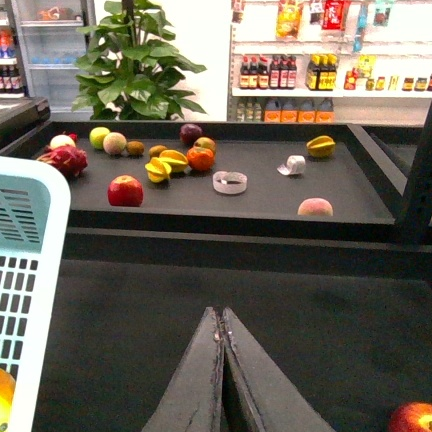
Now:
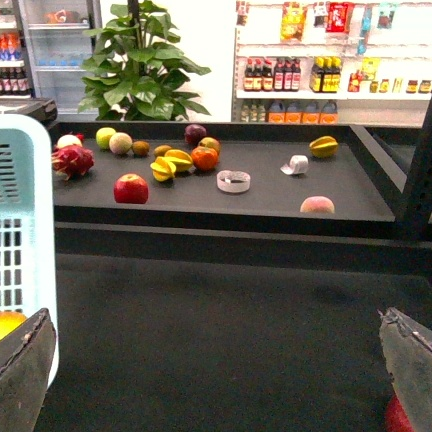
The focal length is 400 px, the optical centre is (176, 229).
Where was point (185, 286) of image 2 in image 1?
[181, 292]
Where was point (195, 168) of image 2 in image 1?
[191, 169]
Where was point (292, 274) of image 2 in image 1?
[290, 279]
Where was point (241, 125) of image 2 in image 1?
[237, 124]
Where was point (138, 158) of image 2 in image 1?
[133, 158]
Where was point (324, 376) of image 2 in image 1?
[324, 387]
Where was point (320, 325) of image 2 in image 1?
[320, 333]
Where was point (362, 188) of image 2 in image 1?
[360, 189]
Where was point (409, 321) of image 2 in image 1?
on the gripper
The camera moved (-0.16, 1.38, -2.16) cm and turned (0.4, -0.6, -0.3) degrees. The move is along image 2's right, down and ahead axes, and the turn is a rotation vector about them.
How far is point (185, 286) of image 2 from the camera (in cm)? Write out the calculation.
Same point in image 1: (181, 292)
Lens distortion: small
Corrected for the turn = (181, 292) rotated by (-0.4, 0.6, 0.3) degrees = (185, 295)
Parallax in y = 295 - 286 = 9 px, too small to triangulate
Depth by eye ≈ 77.6 cm
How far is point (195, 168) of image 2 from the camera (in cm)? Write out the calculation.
Same point in image 1: (191, 169)
Lens distortion: small
Corrected for the turn = (191, 169) rotated by (-0.4, 0.6, 0.3) degrees = (195, 172)
Parallax in y = 172 - 168 = 4 px, too small to triangulate
Depth by eye ≈ 129.5 cm
